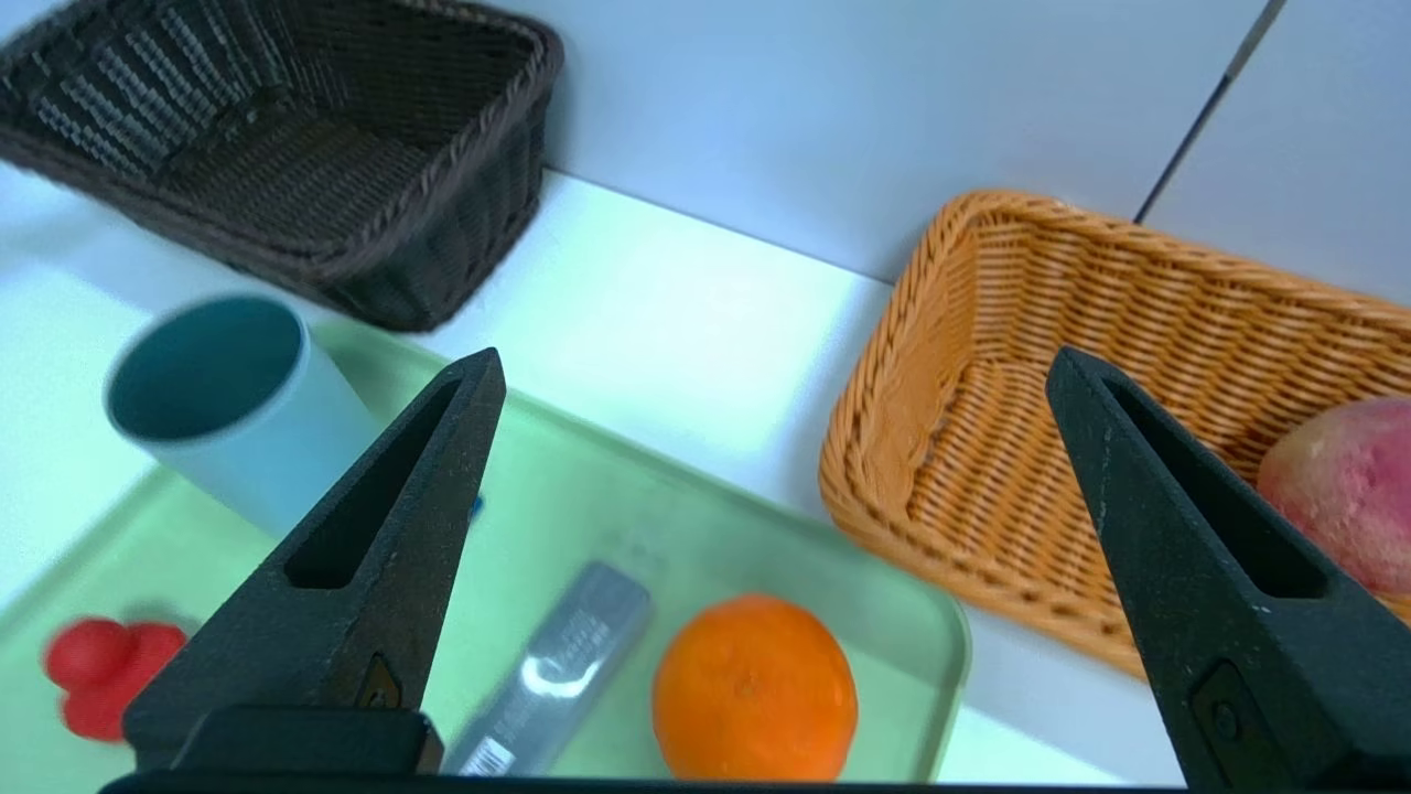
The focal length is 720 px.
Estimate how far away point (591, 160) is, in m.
0.47
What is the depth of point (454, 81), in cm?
43.9
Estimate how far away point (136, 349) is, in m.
0.27
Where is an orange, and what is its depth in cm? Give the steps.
Position in the image: (752, 690)
Opposite edges: (654, 687), (853, 687)
Size in the image = 853 - 654 = 199 px
Physical size ≈ 6.7 cm
Distance from the camera = focal length * physical size / size in the image = 720 * 6.7 / 199 = 24.2 cm
